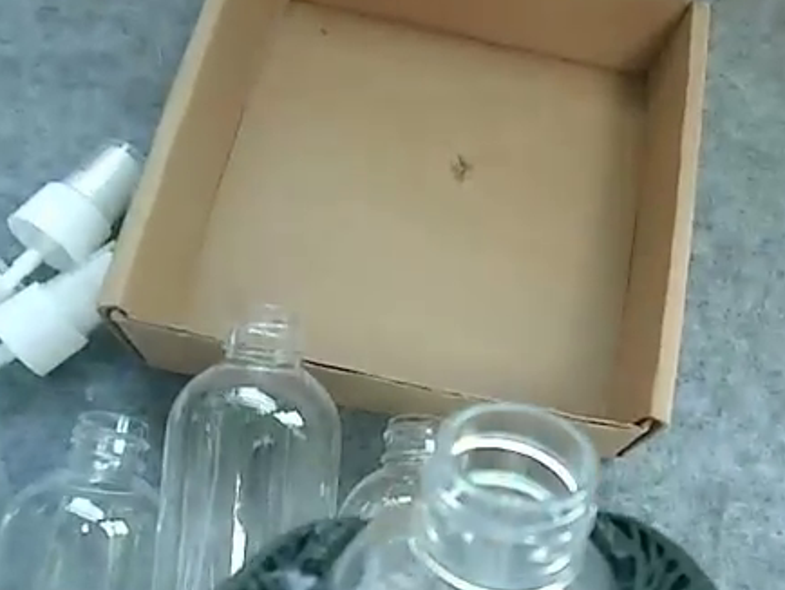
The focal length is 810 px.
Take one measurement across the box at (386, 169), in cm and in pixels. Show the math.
True size ≈ 15.4 cm
Endpoints: (160, 126), (691, 228)
Apparent size = √((691 - 160)² + (228 - 126)²) = 541 px
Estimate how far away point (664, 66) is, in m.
0.287
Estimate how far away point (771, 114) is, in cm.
31.3
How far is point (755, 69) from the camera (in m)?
0.320
